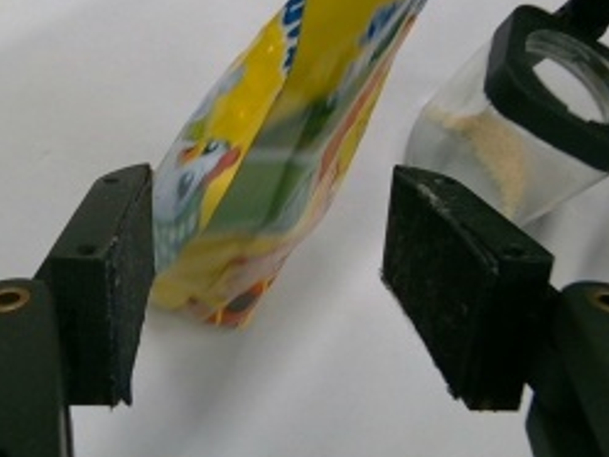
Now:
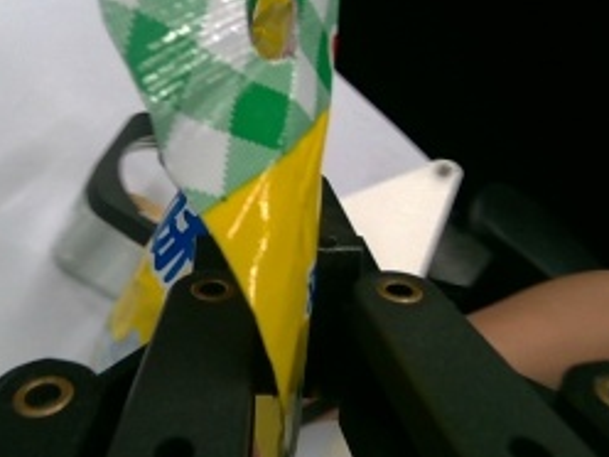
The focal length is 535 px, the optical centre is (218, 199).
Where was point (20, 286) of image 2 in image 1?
[385, 209]
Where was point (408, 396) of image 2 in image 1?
on the gripper
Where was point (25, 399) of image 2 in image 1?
on the gripper
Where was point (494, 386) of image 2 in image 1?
on the gripper
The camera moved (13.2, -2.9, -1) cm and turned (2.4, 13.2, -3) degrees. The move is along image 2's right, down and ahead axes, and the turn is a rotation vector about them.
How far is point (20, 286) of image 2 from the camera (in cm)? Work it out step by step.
Same point in image 1: (385, 209)
Lens distortion: small
Corrected for the turn = (385, 209) rotated by (-2.4, -13.2, 3) degrees = (256, 236)
Shift in x = 256 - 20 = 236 px
Pixels from centre = 256 - 218 = 38 px
Depth = (focal length · move right - pixels from centre · move ahead) / shift = (535 · 13.2 - 38 · (-1)) / 236 = (7062 - (-38)) / 236 = 7100 / 236 = 30.1 cm
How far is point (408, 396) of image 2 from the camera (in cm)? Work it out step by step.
Same point in image 1: it moves with the camera, so can't triangulate
Depth by eye ≈ 5.8 cm
